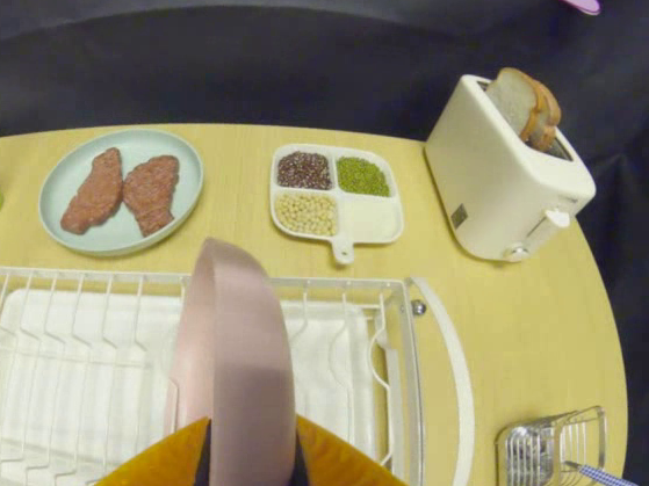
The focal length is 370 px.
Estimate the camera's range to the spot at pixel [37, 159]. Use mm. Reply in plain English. The spot at pixel [37, 159] is at a depth of 433 mm.
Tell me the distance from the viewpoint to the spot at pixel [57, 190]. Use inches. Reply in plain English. The camera is separated from the spot at pixel [57, 190] by 15.2 in.
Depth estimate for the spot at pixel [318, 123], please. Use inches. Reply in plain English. From where the picture was taken, the spot at pixel [318, 123] is about 23.9 in away.
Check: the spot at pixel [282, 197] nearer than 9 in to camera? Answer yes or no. No.
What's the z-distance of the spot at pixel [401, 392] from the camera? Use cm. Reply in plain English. Along the camera's viewing axis, the spot at pixel [401, 392] is 33.3 cm out.
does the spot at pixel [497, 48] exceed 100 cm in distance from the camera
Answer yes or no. No.
